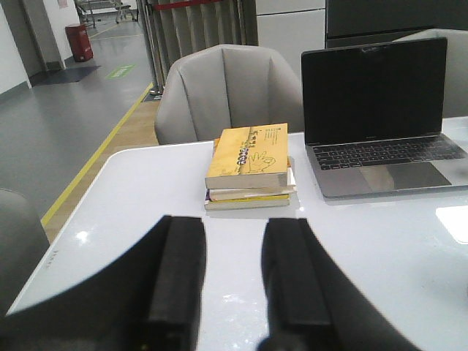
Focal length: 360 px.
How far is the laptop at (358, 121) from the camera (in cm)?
77.5
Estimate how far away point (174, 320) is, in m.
0.07
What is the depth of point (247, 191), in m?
0.64
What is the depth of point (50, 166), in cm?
258.5
